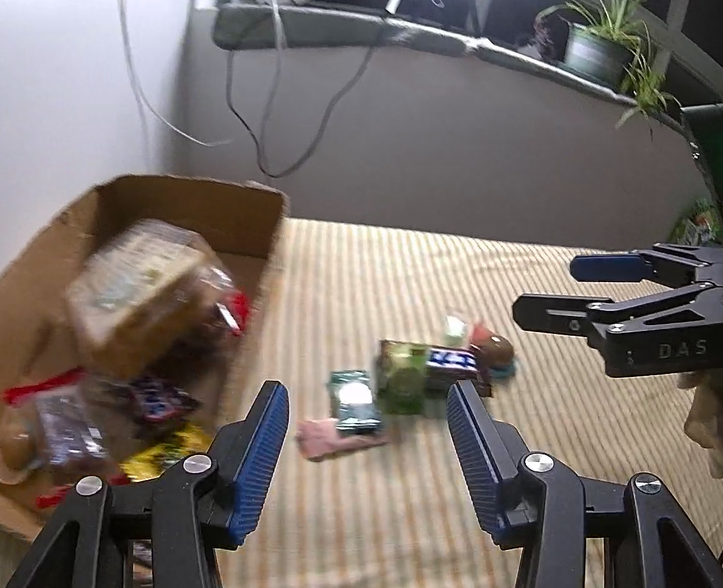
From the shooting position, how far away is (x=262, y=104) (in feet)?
1.862

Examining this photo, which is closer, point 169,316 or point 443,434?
point 169,316

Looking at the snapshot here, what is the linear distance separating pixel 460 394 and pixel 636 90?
67.4 cm

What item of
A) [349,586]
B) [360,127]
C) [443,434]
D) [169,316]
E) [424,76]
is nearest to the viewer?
[349,586]

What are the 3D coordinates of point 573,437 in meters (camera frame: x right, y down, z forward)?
(0.145, 0.099, 0.223)

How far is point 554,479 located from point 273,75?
0.636 m

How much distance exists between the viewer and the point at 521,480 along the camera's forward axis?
0.235ft

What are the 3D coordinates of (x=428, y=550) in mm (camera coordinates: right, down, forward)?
(33, 128, 159)

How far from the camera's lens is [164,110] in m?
0.485

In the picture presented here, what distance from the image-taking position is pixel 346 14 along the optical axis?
1.587ft

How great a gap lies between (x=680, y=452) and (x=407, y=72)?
61.9 centimetres

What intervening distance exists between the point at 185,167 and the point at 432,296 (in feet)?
1.797

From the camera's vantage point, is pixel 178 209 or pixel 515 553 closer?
pixel 515 553

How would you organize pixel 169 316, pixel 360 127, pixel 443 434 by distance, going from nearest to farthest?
pixel 169 316 → pixel 443 434 → pixel 360 127

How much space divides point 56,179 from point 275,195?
0.772 feet

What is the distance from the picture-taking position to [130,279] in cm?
18.0

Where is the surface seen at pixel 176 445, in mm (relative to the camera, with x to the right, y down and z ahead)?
(-92, 75, 165)

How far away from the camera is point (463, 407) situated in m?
0.102

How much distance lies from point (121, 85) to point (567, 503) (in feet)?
1.729

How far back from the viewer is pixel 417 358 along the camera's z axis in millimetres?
220

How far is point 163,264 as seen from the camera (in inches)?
7.30

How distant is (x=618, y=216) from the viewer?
2.406 feet

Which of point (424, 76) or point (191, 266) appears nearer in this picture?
point (191, 266)
